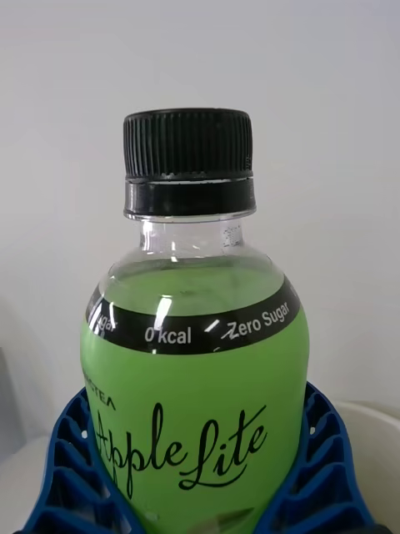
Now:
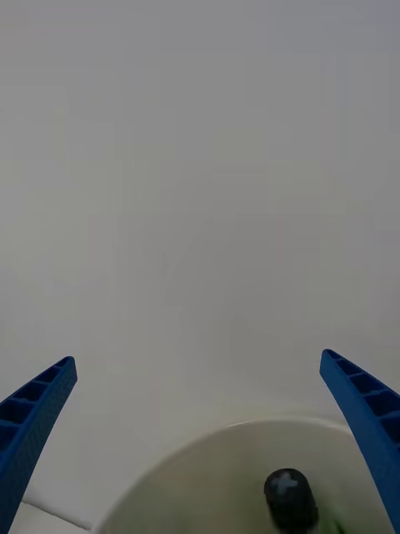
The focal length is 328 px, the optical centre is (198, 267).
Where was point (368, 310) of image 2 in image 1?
out of view
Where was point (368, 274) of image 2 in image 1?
out of view
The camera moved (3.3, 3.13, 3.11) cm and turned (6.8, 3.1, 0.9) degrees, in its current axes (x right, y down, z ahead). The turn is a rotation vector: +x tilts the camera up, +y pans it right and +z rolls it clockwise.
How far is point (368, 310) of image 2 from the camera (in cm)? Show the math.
Match in image 1: out of view, so can't triangulate
Depth ≈ 19.7 cm
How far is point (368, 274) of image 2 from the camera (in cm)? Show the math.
Match in image 1: out of view, so can't triangulate
Depth ≈ 19.1 cm
